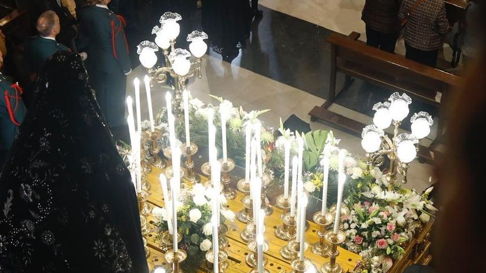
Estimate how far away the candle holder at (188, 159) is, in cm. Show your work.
Endpoints: (190, 143), (187, 180)
Real size ≈ 22.6 cm
Size in pixels = √((190 − 187)² + (180 − 143)²) = 37 px
Focal length ≈ 1060 px
Distance from the camera = focal length × real size / size in pixels = 1060 × 22.6 / 37 = 647.5 cm
